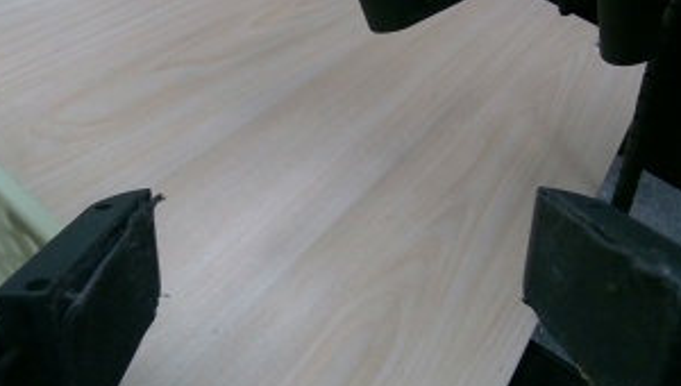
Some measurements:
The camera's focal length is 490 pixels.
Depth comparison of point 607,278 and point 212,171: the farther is point 212,171.
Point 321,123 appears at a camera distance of 30.7 cm.
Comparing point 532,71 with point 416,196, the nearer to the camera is point 416,196.
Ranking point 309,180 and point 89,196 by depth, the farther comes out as point 309,180.
